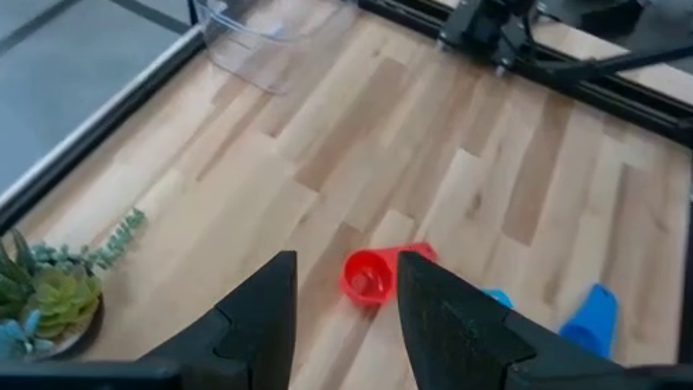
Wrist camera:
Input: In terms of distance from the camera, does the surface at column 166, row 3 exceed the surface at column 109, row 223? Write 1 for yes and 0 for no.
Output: 1
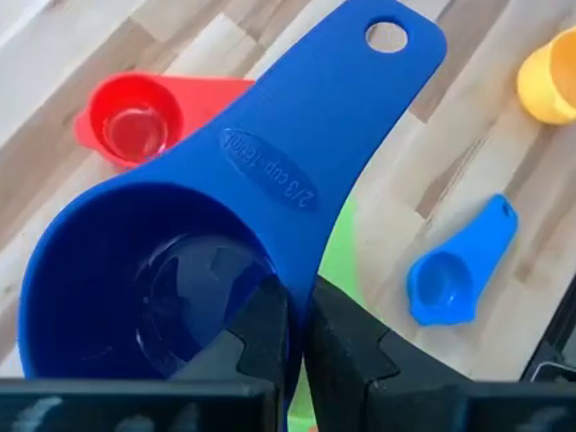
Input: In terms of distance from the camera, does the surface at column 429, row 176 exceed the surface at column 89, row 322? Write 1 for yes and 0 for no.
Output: 1
